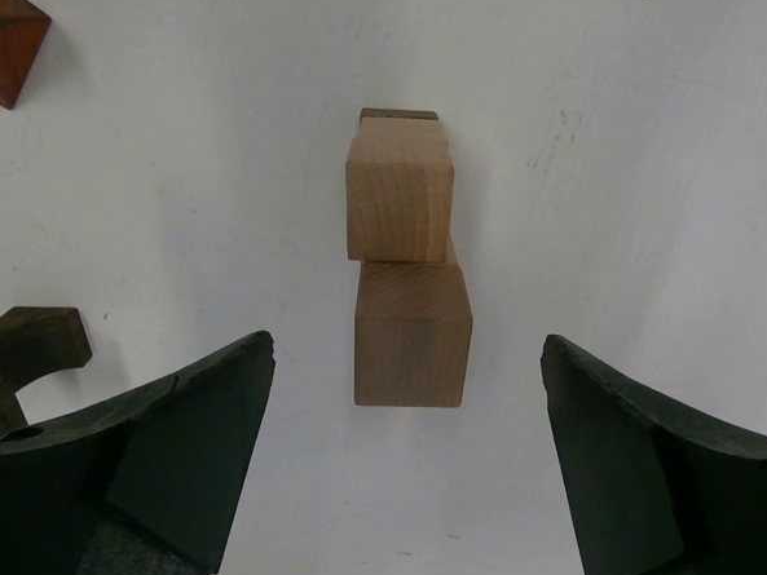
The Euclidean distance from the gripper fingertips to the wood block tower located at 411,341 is 2 centimetres.
